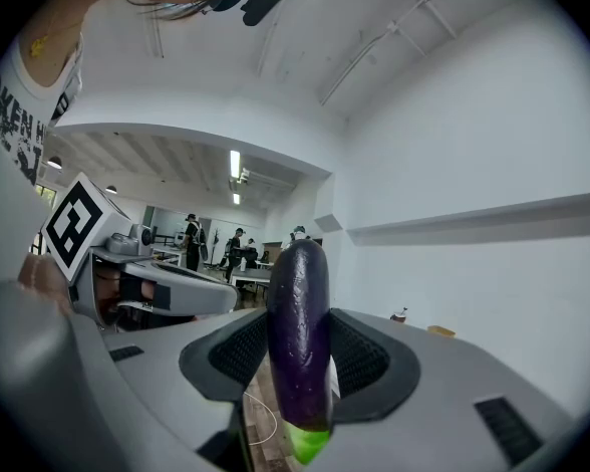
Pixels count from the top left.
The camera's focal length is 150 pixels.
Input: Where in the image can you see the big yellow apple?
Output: I can't see the big yellow apple here.
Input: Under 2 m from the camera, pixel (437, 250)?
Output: Yes.
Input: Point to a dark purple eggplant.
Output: (300, 330)
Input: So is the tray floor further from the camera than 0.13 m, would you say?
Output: The camera can't see the tray floor from here.
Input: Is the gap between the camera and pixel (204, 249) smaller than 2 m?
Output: No.
